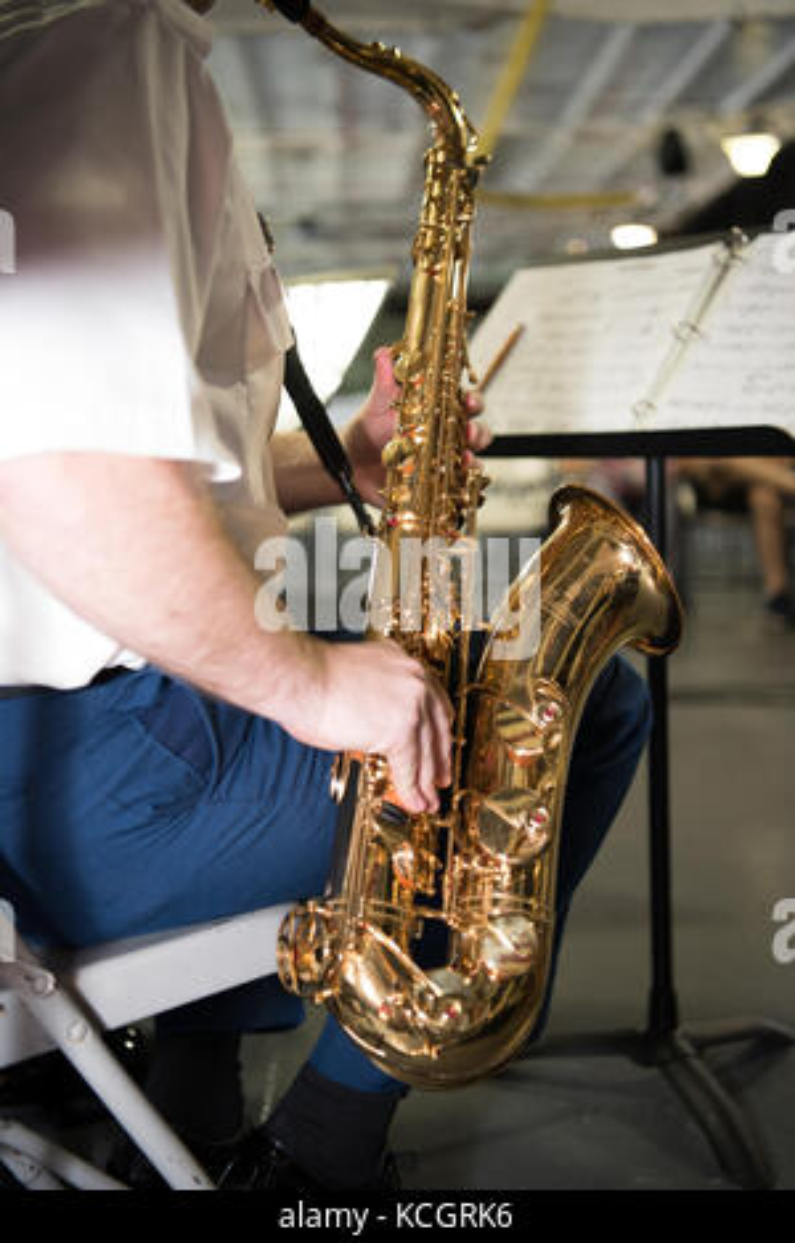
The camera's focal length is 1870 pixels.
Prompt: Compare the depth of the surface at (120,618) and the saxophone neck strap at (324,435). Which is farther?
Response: The saxophone neck strap at (324,435)

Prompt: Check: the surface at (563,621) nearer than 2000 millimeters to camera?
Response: Yes

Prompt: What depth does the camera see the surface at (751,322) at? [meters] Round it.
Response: Approx. 1.54 meters

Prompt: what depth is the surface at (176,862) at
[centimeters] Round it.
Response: Approx. 123 centimeters

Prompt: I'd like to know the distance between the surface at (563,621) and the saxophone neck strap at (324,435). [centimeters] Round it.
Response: Approx. 23 centimeters

